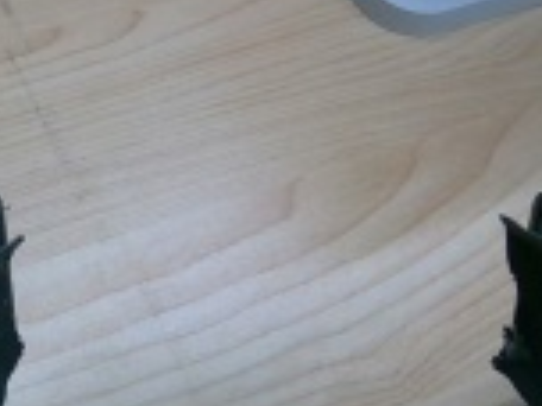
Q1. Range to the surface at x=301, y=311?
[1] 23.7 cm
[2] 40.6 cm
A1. [1] 23.7 cm

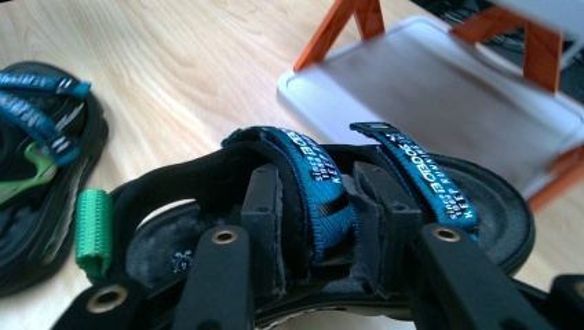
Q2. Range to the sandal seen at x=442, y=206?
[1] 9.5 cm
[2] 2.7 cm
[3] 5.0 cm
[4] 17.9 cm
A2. [1] 9.5 cm

